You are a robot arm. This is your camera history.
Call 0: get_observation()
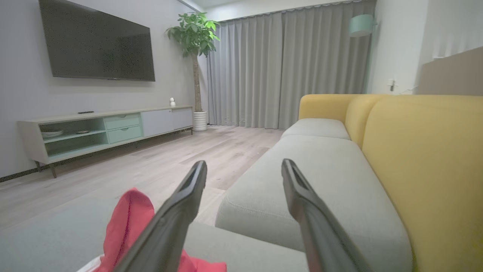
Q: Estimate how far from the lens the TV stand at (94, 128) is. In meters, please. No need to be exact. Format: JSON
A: {"value_m": 1.9}
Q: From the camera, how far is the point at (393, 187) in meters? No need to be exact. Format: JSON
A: {"value_m": 0.7}
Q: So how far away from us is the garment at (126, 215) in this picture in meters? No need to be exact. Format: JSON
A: {"value_m": 0.3}
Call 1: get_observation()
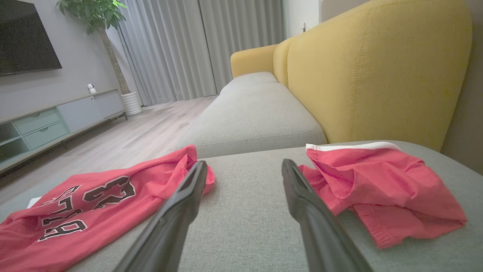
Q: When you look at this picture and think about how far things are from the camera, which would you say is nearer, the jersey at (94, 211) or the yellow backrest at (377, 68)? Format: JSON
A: {"value": "jersey"}
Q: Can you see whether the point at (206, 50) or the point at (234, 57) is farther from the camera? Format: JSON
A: {"value": "point at (206, 50)"}
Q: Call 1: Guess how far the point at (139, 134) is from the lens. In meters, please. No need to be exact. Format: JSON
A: {"value_m": 2.1}
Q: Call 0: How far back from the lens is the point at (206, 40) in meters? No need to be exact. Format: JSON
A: {"value_m": 3.1}
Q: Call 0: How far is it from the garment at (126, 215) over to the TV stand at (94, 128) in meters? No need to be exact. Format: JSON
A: {"value_m": 2.2}
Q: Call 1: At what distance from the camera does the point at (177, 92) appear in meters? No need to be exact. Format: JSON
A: {"value_m": 3.8}
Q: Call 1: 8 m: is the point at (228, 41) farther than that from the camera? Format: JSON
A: {"value": false}
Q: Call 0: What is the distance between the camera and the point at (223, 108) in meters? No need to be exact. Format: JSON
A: {"value_m": 4.1}
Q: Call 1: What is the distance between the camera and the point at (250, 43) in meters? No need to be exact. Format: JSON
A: {"value_m": 3.3}
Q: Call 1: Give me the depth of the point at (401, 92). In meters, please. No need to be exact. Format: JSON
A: {"value_m": 0.5}
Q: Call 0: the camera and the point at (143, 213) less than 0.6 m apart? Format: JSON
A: {"value": true}
